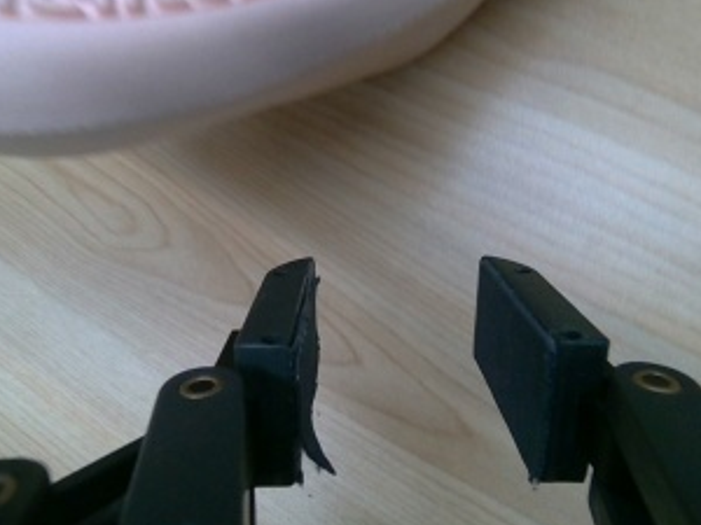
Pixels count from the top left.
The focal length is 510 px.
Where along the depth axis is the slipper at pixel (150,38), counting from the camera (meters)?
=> 0.08m
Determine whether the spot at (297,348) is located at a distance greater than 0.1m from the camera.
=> no
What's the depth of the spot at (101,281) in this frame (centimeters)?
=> 17cm
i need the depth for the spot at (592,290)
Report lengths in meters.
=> 0.16m
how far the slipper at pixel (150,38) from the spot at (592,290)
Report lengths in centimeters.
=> 14cm
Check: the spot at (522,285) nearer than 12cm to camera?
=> yes
